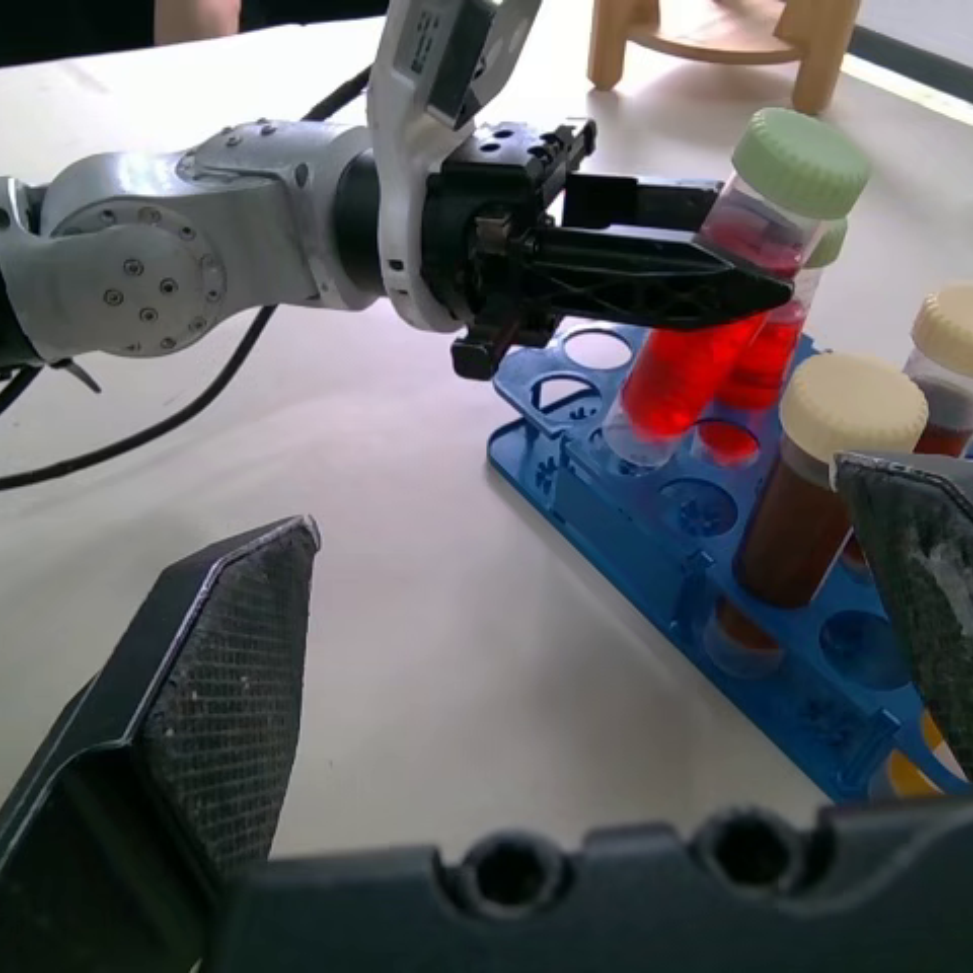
Point to a green cap.
=> 799,157
